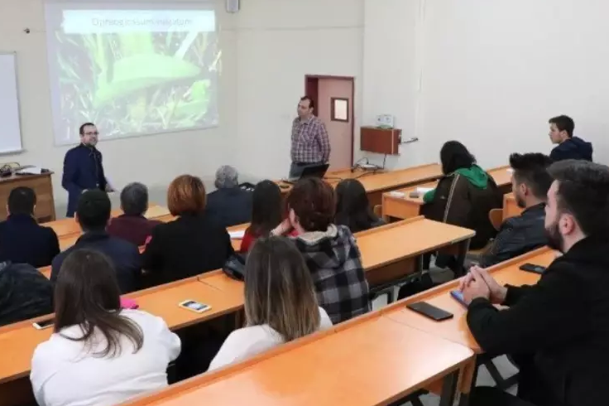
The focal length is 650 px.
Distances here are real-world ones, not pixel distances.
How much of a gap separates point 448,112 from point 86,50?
4.47 metres

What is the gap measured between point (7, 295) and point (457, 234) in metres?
2.58

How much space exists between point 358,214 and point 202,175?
17.7 feet

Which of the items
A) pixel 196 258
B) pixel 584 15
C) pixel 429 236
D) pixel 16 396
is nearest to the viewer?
pixel 16 396

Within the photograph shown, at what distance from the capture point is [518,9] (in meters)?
6.35

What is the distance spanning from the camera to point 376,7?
7363 mm

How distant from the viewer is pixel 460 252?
4339 millimetres

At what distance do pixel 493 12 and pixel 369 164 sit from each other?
85.5 inches

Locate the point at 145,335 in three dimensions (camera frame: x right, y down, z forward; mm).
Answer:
(-526, 436, 2105)

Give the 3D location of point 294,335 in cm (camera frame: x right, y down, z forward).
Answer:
(-4, 45, 224)

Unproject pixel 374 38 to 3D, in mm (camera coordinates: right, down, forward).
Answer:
(788, -1875, 7443)

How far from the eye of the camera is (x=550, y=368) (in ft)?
7.02

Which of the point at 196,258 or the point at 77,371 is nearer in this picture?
the point at 77,371

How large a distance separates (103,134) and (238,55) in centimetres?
237

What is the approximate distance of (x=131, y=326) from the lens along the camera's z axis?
6.77 feet

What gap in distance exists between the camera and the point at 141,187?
3870 millimetres

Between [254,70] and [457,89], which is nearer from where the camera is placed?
[457,89]

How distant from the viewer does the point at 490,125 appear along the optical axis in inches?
266

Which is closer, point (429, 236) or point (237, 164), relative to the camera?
point (429, 236)

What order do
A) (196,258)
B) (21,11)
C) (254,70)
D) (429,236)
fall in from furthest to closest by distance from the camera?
(254,70) → (21,11) → (429,236) → (196,258)

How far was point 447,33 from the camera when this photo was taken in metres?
6.91

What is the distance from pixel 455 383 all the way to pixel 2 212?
5721 mm

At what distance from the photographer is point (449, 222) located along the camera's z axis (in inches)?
187
